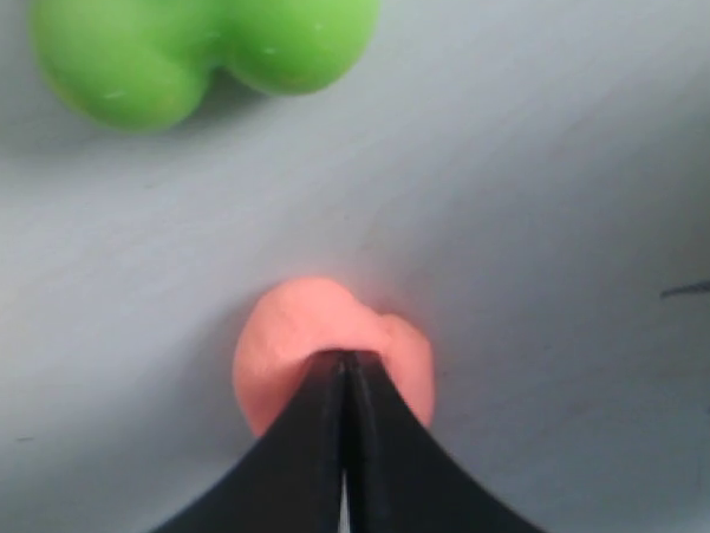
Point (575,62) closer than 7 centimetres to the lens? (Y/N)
N
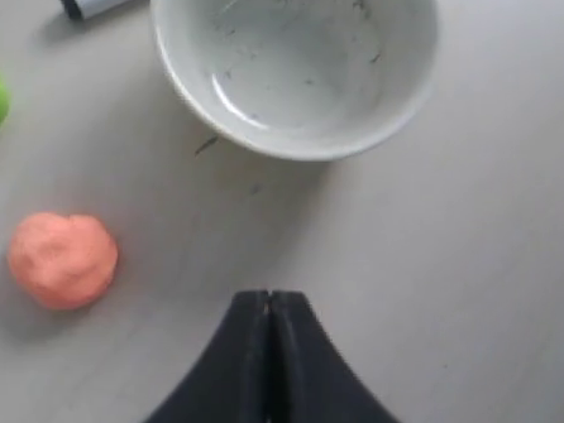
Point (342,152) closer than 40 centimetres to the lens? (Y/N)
Y
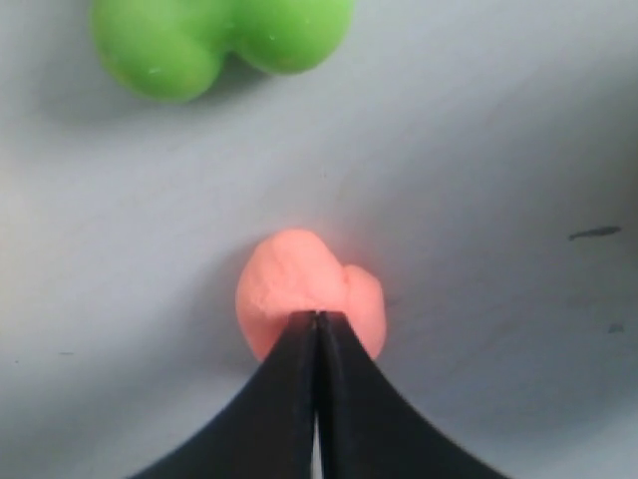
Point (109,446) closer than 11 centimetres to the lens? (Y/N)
N
